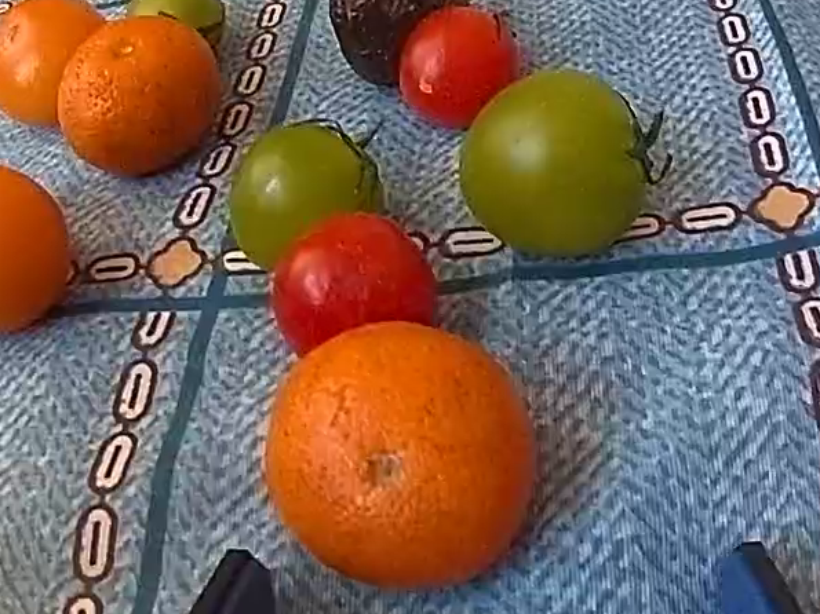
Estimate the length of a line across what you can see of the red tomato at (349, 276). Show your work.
Real size ≈ 2.8 cm
Edges: (270, 295), (427, 258)
Size in pixels = √((427 − 270)² + (295 − 258)²) = 161 px
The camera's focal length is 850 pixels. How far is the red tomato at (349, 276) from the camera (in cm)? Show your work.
Depth = focal length × real size / size in pixels = 850 × 2.8 / 161 = 14.8 cm
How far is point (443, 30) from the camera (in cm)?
18.0
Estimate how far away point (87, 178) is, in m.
0.191
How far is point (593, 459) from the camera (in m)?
0.137
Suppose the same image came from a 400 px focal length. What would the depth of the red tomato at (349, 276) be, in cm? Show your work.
Depth = focal length × real size / size in pixels = 400 × 2.8 / 161 = 7.0 cm
